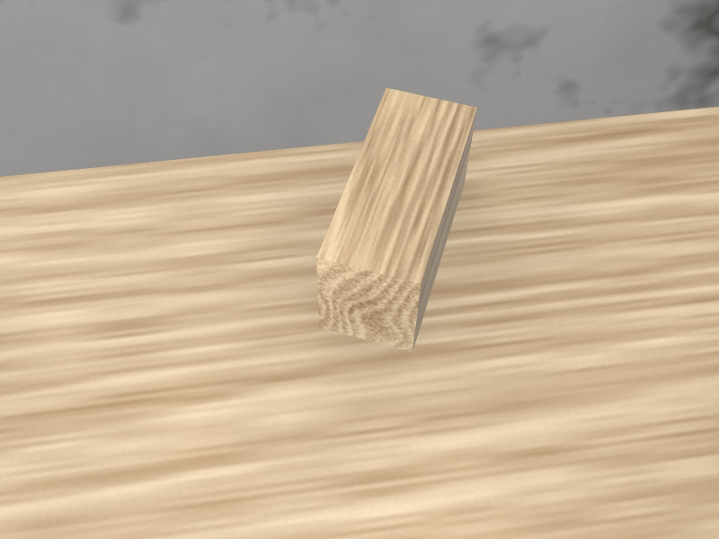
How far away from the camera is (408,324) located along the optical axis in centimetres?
21.1

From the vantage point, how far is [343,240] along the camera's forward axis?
20.3cm

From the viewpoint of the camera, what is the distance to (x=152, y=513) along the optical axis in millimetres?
195

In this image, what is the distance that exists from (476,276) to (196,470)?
0.085m

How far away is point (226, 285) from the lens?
0.230 metres

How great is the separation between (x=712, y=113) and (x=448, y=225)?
9.6cm

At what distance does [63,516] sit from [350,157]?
0.397ft

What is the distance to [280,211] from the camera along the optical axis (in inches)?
9.64

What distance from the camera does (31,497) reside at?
196mm

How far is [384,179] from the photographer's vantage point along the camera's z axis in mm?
214

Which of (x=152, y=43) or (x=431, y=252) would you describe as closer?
(x=431, y=252)

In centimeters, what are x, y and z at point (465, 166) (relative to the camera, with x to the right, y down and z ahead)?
(2.8, -2.7, 23.8)

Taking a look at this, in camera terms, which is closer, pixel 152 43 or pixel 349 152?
pixel 349 152

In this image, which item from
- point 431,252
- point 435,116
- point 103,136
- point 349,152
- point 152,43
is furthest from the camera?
point 103,136

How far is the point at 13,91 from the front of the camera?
29.2cm

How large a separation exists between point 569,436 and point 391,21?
0.150 m

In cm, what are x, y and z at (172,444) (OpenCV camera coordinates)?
(-4.2, 3.9, 20.4)
